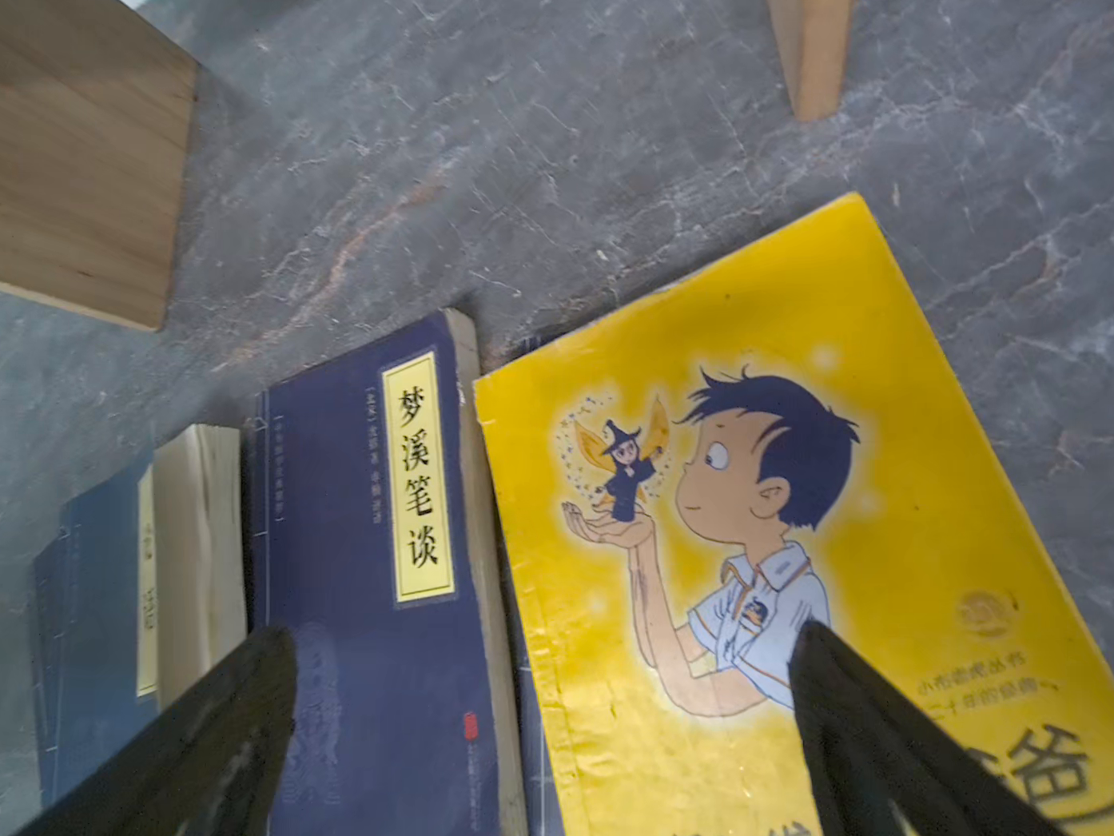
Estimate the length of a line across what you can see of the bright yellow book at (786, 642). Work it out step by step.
Physical span ≈ 14.2 cm
Opposite edges: (552, 760), (1028, 522)
Apparent span = sqrt((1028 - 552)^2 + (760 - 522)^2) = 532 px
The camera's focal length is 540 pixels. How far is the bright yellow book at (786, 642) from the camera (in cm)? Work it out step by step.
Depth = focal length * physical span / apparent span = 540 * 14.2 / 532 = 14.4 cm
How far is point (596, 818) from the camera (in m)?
0.157
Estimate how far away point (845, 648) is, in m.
0.082
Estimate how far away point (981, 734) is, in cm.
12.0
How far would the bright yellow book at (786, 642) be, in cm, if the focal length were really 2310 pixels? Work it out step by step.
Depth = focal length * physical span / apparent span = 2310 * 14.2 / 532 = 61.7 cm
